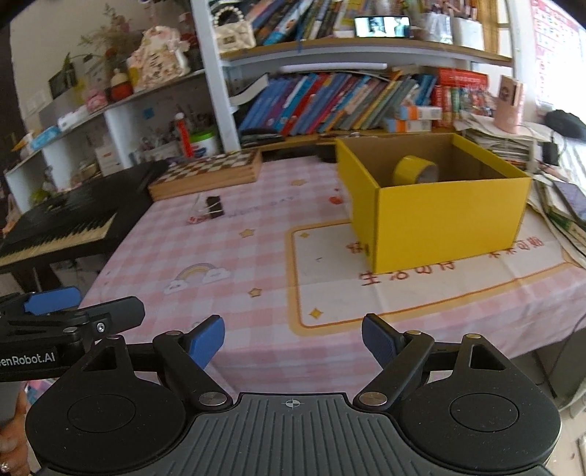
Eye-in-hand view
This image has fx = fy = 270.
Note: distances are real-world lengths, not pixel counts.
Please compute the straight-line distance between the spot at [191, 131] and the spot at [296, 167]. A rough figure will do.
About 45 centimeters apart.

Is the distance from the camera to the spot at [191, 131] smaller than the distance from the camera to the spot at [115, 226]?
nope

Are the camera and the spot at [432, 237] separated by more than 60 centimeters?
nope

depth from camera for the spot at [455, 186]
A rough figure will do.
Depth: 26 centimeters.

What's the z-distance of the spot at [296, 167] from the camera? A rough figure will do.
It's 68 centimeters away.

